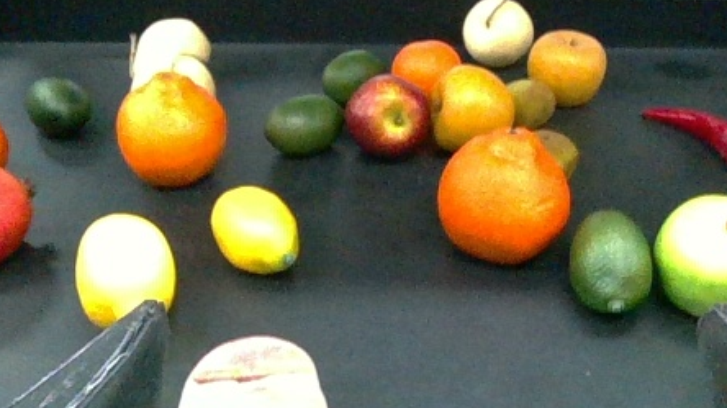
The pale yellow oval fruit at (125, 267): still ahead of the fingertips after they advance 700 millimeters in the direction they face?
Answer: no
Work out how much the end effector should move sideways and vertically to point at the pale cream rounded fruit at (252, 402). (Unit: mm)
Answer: left: 70 millimeters; down: 196 millimeters
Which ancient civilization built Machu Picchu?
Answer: The Inca
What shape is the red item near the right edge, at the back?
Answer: Long, thin and tapering to a point
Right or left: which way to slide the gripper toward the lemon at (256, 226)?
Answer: left
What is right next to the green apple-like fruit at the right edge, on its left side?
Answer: A dark green, lime-like fruit is right next to it on the left.
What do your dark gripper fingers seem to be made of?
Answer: They seem to be made of dark plastic or rubber.
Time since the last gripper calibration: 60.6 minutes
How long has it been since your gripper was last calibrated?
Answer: It has been 60.6 minutes since your gripper was last calibrated.
